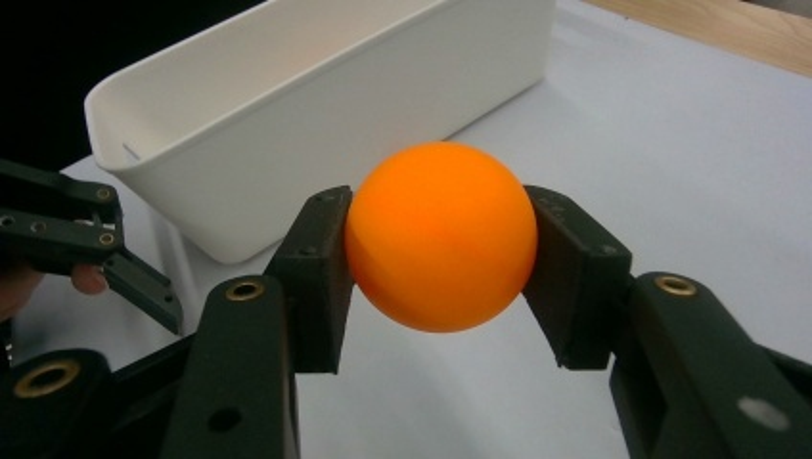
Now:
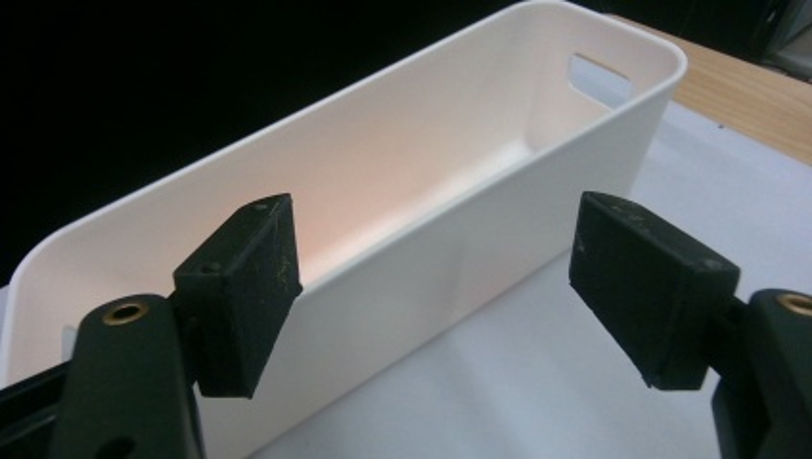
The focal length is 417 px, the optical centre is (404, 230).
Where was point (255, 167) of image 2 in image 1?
[256, 36]
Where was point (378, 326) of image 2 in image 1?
[354, 132]
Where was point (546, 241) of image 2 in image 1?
[479, 85]
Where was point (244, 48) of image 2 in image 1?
out of view
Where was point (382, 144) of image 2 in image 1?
[353, 27]
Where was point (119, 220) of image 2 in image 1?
[157, 71]
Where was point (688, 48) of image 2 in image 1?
out of view
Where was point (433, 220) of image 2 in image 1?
[386, 34]
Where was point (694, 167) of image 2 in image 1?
[600, 45]
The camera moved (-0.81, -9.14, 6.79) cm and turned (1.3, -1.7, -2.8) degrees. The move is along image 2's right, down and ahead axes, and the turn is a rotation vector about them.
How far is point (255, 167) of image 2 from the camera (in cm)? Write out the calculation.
In image 1: (256, 36)
Lens distortion: small
Corrected for the turn = (256, 36) rotated by (-1.3, 1.7, 2.8) degrees = (280, 43)
Disparity in y = 43 - 167 = -124 px
Pixels from centre = 43 - 230 = -187 px
Depth = (focal length * move down - pixels from centre * move ahead) / disparity = (417 * (-9.14) - (-187) * 6.79) / (-124) = (-3811.38 - (-1269.73)) / (-124) = -2541.65 / (-124) = 20.5 cm
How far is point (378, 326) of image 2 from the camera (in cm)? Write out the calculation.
In image 1: (354, 132)
Lens distortion: small
Corrected for the turn = (354, 132) rotated by (-1.3, 1.7, 2.8) degrees = (371, 140)
Disparity in y = 140 - 326 = -186 px
Pixels from centre = 140 - 230 = -90 px
Depth = (focal length * move down - pixels from centre * move ahead) / disparity = (417 * (-9.14) - (-90) * 6.79) / (-186) = (-3811.38 - (-611.1)) / (-186) = -3200.28 / (-186) = 17.2 cm
